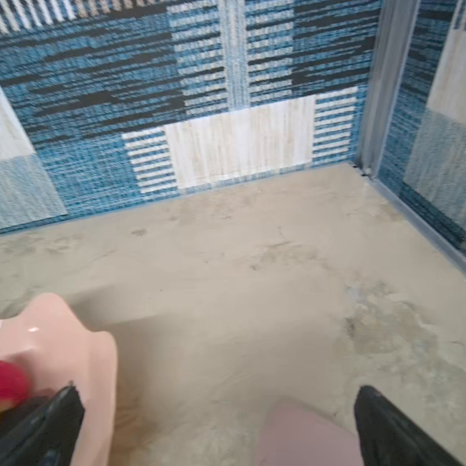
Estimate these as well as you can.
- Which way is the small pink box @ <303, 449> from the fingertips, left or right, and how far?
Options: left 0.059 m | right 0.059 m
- right 0.059 m
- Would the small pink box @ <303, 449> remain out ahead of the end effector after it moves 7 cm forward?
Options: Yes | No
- No
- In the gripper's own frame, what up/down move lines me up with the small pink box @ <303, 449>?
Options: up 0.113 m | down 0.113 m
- down 0.113 m
